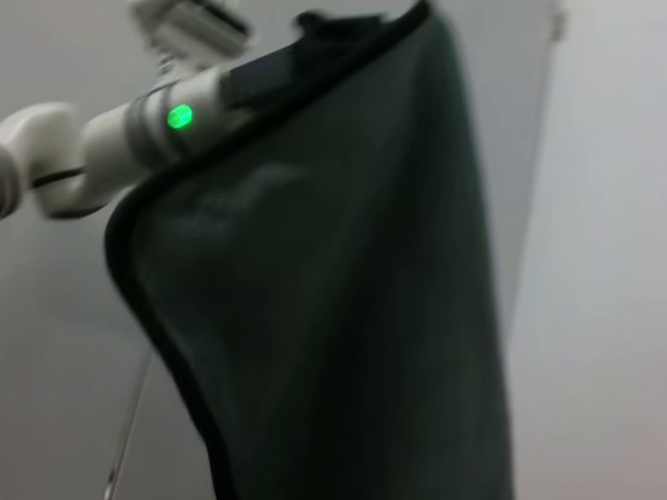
**Question:** Find the real distance, not the image one, between the spot at pixel (x=113, y=352) and the spot at pixel (x=66, y=311).
**Answer:** approximately 2.1 inches

**Question:** For this image, determine the depth of the spot at pixel (x=31, y=427).
**Answer:** approximately 23.6 inches

**Question:** Please tell me whether the spot at pixel (x=138, y=441) or the spot at pixel (x=584, y=206) is farther from the camera.
**Answer:** the spot at pixel (x=584, y=206)

**Question:** Which one is closer to the lens, the spot at pixel (x=66, y=311) or the spot at pixel (x=655, y=93), in this image?
**Answer:** the spot at pixel (x=66, y=311)

